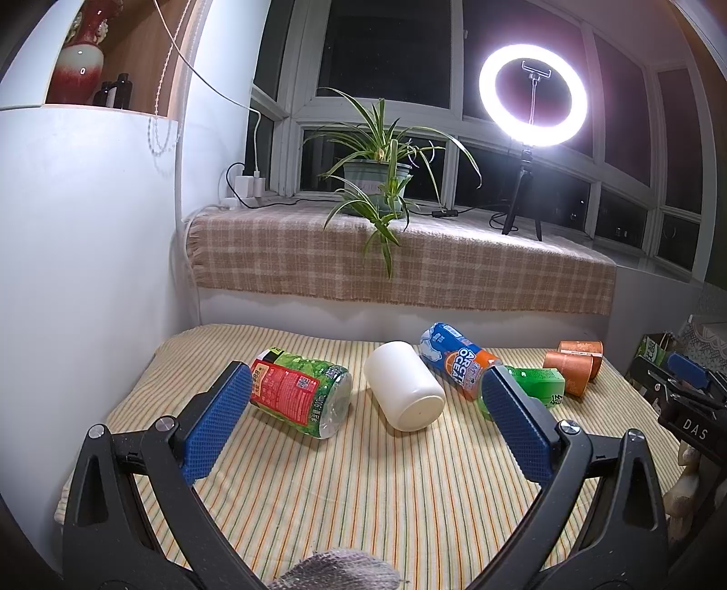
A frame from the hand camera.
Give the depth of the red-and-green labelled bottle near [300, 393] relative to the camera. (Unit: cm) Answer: 25.2 centimetres
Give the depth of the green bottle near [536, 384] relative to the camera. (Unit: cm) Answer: 29.8 centimetres
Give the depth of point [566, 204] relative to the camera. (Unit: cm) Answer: 115.8 centimetres
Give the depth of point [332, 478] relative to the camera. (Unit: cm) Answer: 22.8 centimetres
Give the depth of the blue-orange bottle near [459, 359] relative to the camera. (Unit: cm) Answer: 36.0 centimetres
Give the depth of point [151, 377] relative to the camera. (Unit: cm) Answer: 30.6 centimetres
